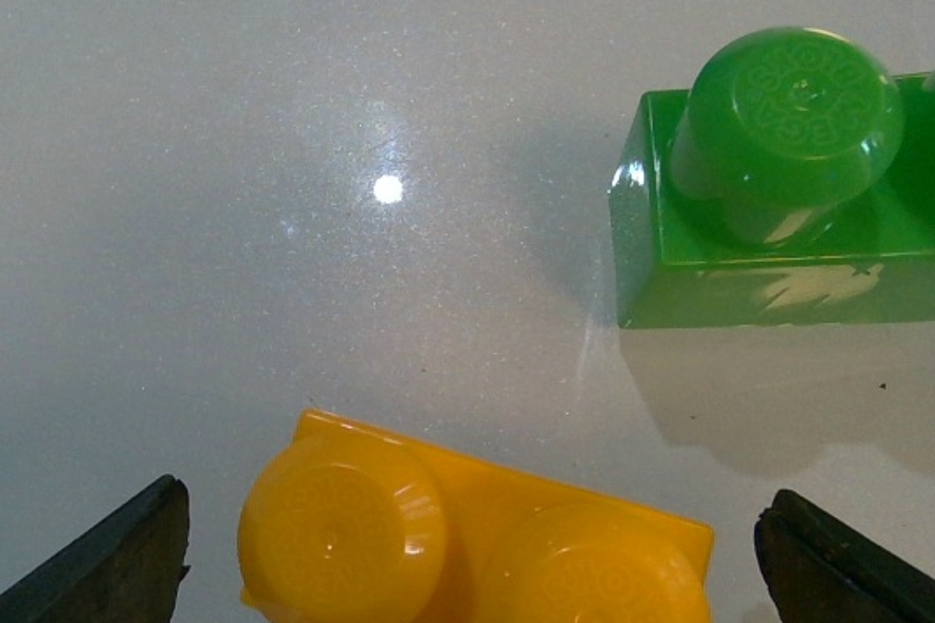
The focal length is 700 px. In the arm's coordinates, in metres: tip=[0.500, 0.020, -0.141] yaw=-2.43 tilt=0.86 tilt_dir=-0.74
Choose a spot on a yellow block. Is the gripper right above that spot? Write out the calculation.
Yellow block: at (453, 569)
Spot straight below the gripper: (468, 506)
Offset right in the image ≈ -0.002 m
Offset up in the image ≈ -0.009 m
Image right, in the arm's axes = (cos(yaw), sin(yaw)) = (cos(-2.43), sin(-2.43)) = (-0.757, -0.653)
Image up, in the arm's axes = (-sin(yaw), cos(yaw)) = (0.653, -0.757)
Move = offset right × image right + offset up × image up = -0.002 × (-0.757, -0.653) + (-0.009) × (0.653, -0.757) = (-0.004, 0.008) m
Target = tip + move = (0.500, 0.020) + (-0.004, 0.008) = (0.496, 0.028) m
Length of the move = √((-0.004)² + 0.008²) = 0.009 m
Lined up (within 0.02 m)? 0.009 < 0.02, so yes
